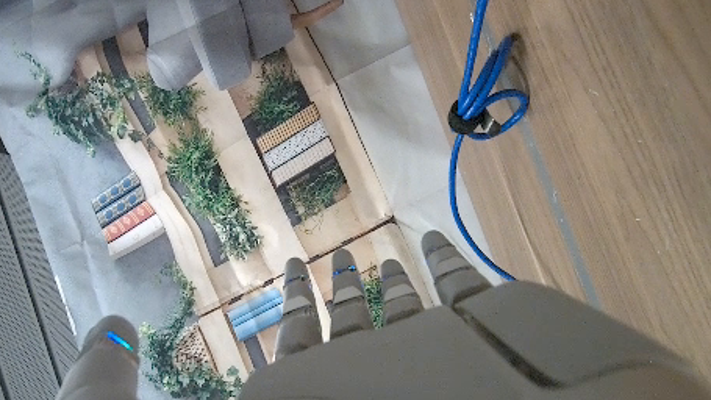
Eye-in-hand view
1. Let me know the depth of the spot at 216,217. Tell me briefly.
The depth is 686 millimetres.
2. Tell me which of the spot at 632,289 and the spot at 291,39 is more distant from the lens. Tell me briefly.
It's the spot at 291,39.
3. Let me know the depth of the spot at 205,261. Tell me briefly.
Its depth is about 693 millimetres.
4. Give the depth of the spot at 294,132 relative to the camera. Tell me briefly.
The camera is 666 millimetres from the spot at 294,132.
5. What distance is the spot at 194,361 from the camera at? Tell me briefly.
The camera is 662 millimetres from the spot at 194,361.
6. How far back from the lens is the spot at 58,280? Tell me briefly.
That's 680 millimetres.
